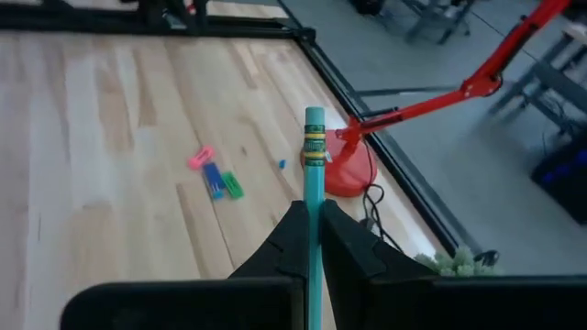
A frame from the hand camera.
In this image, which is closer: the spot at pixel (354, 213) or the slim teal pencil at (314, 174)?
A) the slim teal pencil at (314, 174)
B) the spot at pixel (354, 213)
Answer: A
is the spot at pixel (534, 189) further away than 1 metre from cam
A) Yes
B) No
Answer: A
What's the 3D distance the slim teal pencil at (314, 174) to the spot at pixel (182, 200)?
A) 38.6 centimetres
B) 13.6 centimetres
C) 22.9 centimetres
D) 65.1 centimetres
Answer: A
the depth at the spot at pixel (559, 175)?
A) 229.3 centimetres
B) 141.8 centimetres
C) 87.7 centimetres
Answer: A
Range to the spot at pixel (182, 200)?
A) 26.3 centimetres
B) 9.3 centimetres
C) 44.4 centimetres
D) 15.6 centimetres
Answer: C
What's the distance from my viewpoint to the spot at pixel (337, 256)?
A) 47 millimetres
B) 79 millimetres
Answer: B
